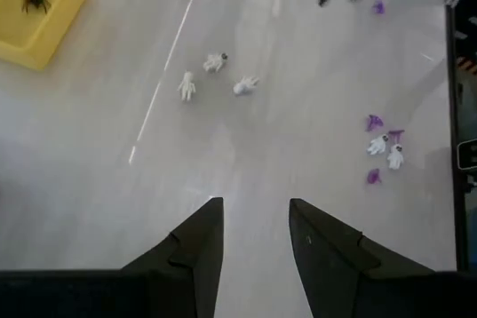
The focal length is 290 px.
1. I want to touch the yellow slatted plastic basket seen at x=11, y=30. How should I move, in my own frame? In inches, please. Reply in plain English.
Relative to the gripper's fingertips, the yellow slatted plastic basket seen at x=11, y=30 is positioned 10 in to the left, 3 in up and 9 in forward.
